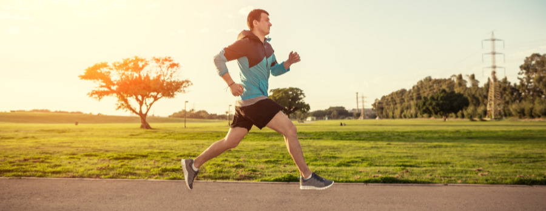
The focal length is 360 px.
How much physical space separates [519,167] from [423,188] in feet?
19.7

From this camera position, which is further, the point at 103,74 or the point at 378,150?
the point at 103,74

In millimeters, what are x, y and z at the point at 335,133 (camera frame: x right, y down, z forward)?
(5033, 2234, 29234)

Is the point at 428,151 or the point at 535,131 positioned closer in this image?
the point at 428,151

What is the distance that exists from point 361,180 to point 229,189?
96.7 inches

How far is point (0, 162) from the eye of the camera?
30.8 feet

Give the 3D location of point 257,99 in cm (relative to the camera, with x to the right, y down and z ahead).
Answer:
(-16, -6, 366)

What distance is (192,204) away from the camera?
4211 mm

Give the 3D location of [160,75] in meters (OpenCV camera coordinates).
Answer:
(-13.44, -3.59, 43.12)

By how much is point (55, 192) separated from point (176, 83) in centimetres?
3965

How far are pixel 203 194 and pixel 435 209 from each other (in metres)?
2.74

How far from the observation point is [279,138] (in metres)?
24.2

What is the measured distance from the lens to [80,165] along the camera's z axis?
28.8ft

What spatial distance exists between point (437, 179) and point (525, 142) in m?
17.6

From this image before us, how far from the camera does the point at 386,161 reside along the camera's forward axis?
35.2ft

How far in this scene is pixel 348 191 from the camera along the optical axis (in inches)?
186

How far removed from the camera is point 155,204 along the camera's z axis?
4.20m

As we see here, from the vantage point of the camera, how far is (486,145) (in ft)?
57.4

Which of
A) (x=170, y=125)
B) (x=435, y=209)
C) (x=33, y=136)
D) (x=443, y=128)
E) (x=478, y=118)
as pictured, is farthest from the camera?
(x=478, y=118)

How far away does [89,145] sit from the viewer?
1725 centimetres

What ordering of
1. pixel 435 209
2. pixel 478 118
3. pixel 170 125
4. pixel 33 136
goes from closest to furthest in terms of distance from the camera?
pixel 435 209
pixel 33 136
pixel 170 125
pixel 478 118

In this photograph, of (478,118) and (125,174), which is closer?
(125,174)

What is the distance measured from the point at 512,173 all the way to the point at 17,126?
201ft
